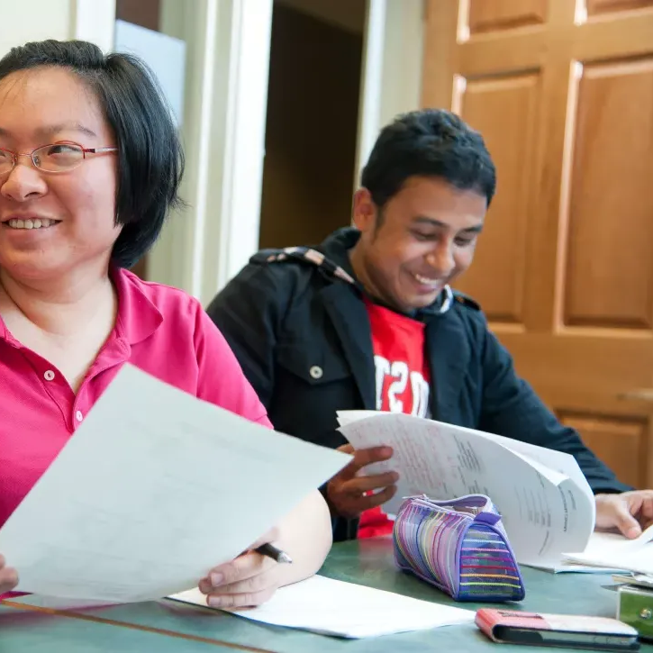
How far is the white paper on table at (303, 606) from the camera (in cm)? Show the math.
Opposite edges: (169, 597), (473, 621)
Physical size ≈ 27.9 cm
Apparent size = √((473 − 169)² + (621 − 597)²) = 305 px
Focal length ≈ 950 px
Depth = focal length × physical size / apparent size = 950 × 27.9 / 305 = 86.9 cm
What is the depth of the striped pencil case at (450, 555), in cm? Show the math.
Opposite edges: (394, 555), (514, 555)
Physical size ≈ 12.3 cm
Apparent size = 514 − 394 = 120 px
Depth = focal length × physical size / apparent size = 950 × 12.3 / 120 = 97.4 cm
